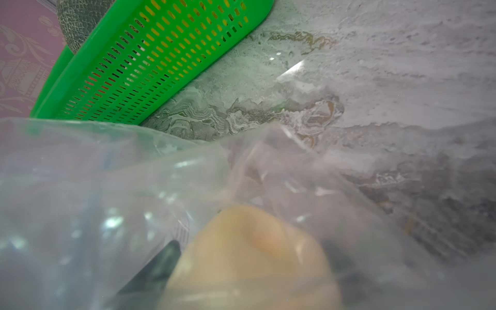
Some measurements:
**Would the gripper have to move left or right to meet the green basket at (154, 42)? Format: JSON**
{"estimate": "left"}

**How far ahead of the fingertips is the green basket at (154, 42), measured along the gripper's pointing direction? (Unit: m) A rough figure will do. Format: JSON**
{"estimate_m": 0.13}

